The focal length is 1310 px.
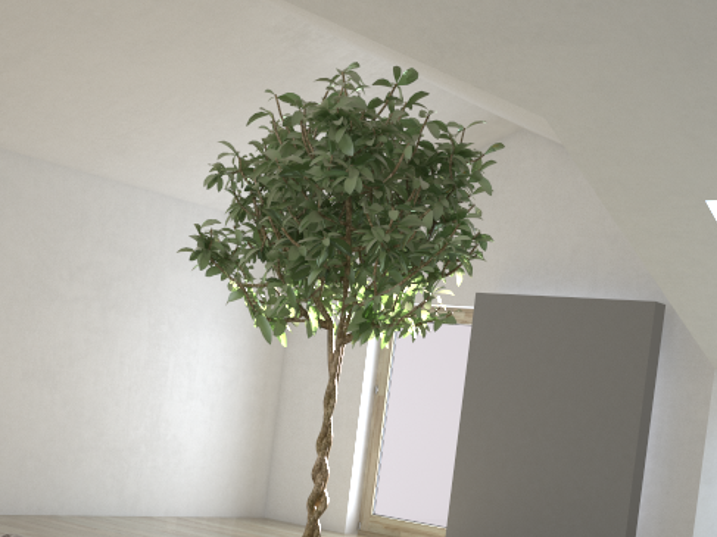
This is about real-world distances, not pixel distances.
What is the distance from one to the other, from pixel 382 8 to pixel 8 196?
174 inches

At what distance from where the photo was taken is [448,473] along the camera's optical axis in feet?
37.8

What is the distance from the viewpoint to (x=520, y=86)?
6.79 m

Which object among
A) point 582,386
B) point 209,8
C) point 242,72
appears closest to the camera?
point 209,8

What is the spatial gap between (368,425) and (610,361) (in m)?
2.73

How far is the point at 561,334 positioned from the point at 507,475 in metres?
1.22

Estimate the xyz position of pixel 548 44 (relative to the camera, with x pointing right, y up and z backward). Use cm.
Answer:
(89, 104, -641)

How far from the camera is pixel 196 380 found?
458 inches

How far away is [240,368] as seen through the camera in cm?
1210

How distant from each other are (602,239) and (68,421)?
4.58 meters

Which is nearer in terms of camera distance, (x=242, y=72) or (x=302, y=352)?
(x=242, y=72)

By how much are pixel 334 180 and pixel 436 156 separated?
1.39ft

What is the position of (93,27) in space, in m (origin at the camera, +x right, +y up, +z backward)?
(-1.70, 1.53, -8.60)

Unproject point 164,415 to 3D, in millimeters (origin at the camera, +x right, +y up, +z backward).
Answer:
(-1700, -1282, -11318)

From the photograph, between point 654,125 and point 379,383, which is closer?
point 654,125

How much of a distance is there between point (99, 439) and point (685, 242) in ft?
17.5

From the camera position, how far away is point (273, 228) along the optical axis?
3199 mm

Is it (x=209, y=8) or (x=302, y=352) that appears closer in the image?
(x=209, y=8)

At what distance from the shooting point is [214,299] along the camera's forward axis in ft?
38.7

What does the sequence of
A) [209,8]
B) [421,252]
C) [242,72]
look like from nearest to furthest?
[421,252] < [209,8] < [242,72]

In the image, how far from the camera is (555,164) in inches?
439

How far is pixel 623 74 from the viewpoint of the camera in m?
6.41

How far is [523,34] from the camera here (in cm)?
640
